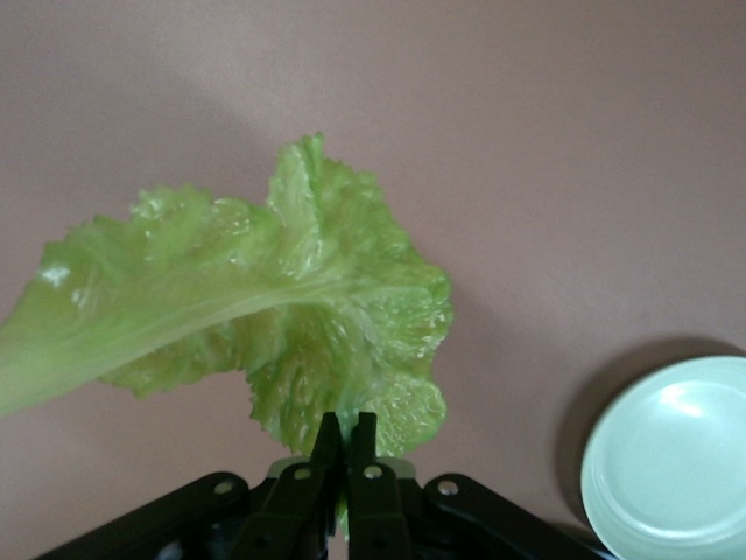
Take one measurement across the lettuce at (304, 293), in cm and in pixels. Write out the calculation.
Physical size ≈ 13.3 cm
Endpoints: (35, 277), (450, 302)
Apparent size = √((450 - 35)² + (302 - 277)²) = 416 px
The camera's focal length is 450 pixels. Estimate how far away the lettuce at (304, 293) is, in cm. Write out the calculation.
Depth = focal length × physical size / apparent size = 450 × 13.3 / 416 = 14.4 cm
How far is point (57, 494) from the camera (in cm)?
40.2
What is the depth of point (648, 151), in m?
0.337
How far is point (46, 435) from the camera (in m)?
0.392
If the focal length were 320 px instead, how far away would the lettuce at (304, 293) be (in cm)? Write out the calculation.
Depth = focal length × physical size / apparent size = 320 × 13.3 / 416 = 10.2 cm
